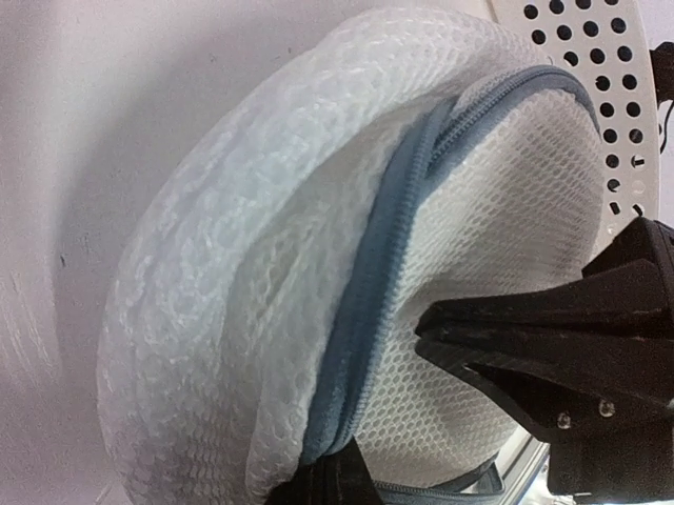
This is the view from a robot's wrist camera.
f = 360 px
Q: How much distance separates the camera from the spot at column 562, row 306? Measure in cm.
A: 8.0 centimetres
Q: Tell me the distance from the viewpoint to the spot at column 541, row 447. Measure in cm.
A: 28.7 centimetres
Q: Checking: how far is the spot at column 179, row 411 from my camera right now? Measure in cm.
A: 6.0 centimetres
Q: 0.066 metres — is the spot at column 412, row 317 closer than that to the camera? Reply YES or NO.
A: NO
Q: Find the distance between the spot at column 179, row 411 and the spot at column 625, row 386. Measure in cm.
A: 10.6 centimetres
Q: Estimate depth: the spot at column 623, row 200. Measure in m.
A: 0.158 metres
